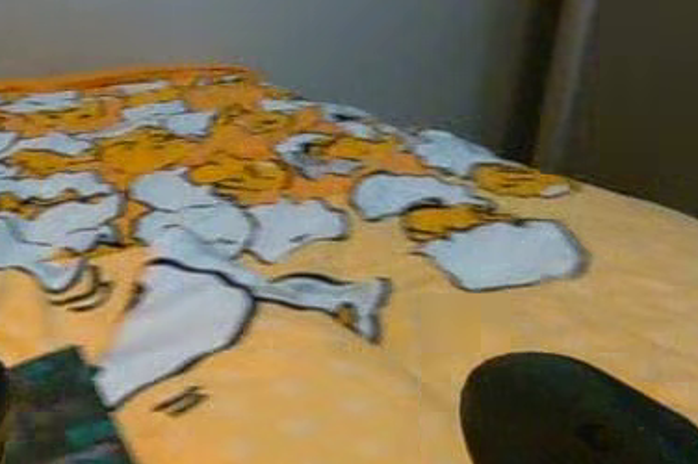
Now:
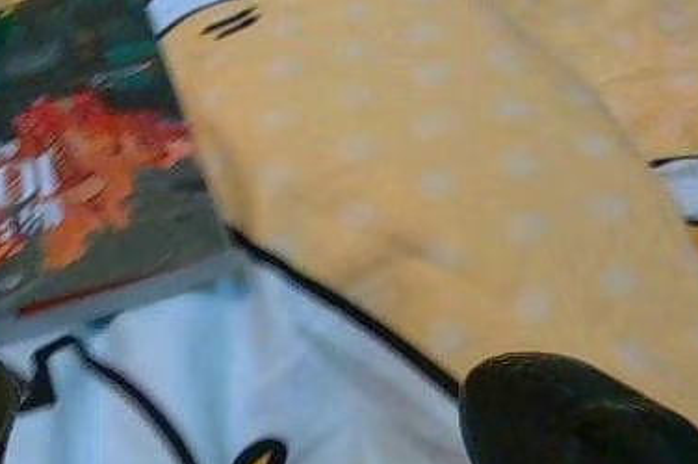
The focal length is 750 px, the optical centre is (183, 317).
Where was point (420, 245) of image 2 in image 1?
out of view
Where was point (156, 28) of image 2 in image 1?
[107, 405]
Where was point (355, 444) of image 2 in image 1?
out of view
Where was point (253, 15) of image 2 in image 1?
[199, 393]
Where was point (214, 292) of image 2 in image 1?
out of view
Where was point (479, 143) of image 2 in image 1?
out of view
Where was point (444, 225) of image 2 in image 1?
out of view
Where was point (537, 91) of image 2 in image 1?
[461, 450]
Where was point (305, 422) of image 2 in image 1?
out of view
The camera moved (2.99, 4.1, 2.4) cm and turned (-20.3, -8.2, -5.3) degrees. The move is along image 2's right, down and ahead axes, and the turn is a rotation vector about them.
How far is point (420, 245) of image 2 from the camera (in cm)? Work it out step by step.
In image 1: out of view, so can't triangulate
Depth ≈ 23.6 cm
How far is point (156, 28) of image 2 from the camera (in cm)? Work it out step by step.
In image 1: (107, 405)
Lens distortion: small
With the camera's turn undone = (107, 405) rotated by (20.3, 8.2, 5.3) degrees = (220, 133)
Parallax in y = 133 − 28 = 105 px
Pixels from centre = 133 − 317 = -184 px
Depth = (focal length × move down − pixels from centre × move ahead) ÷ parallax = (750 × 4.1 − (-184) × 2.4) ÷ 105 = (3075 − (-441.6)) ÷ 105 = 3516.6 ÷ 105 = 33.5 cm
